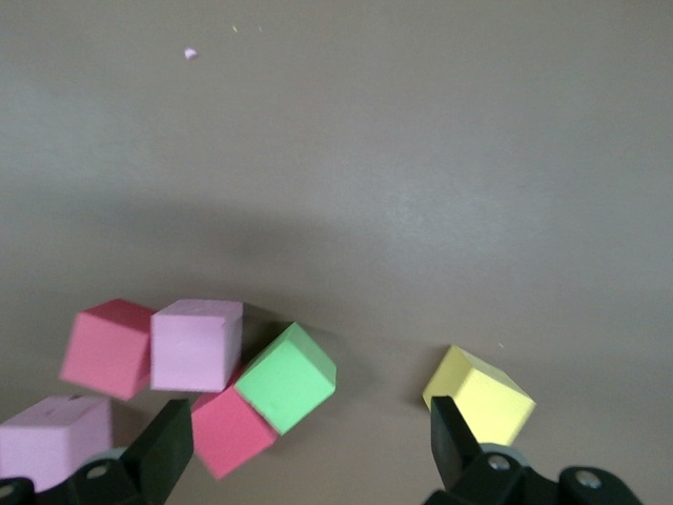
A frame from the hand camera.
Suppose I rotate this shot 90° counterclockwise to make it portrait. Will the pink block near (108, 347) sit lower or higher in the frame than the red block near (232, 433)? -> lower
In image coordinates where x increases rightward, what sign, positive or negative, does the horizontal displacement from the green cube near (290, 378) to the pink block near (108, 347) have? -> negative
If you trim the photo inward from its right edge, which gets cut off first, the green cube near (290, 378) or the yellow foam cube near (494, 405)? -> the yellow foam cube
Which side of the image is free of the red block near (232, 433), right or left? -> right
